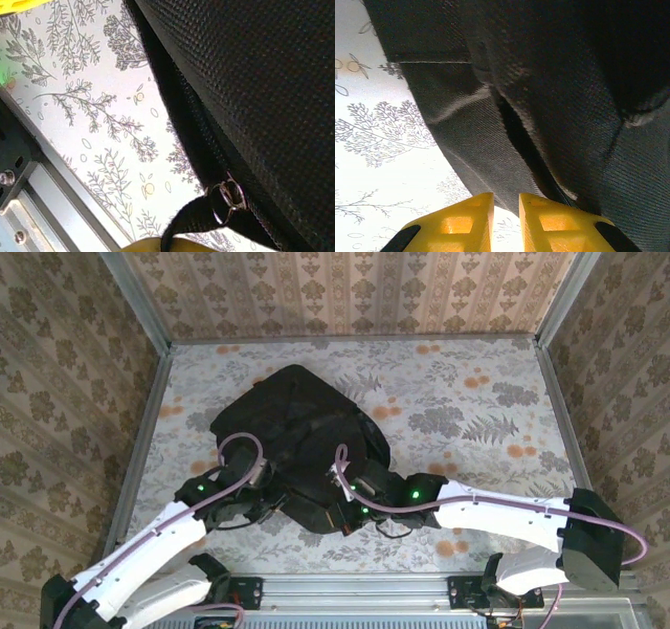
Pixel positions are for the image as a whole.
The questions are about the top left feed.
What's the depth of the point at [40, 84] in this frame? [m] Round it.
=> 0.30 metres
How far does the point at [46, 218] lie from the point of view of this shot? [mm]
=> 287 millimetres
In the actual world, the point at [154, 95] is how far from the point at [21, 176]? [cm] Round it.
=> 14 centimetres
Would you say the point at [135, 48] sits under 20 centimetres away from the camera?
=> nope
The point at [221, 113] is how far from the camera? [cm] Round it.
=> 7 centimetres
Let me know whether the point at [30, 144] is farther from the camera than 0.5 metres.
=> nope
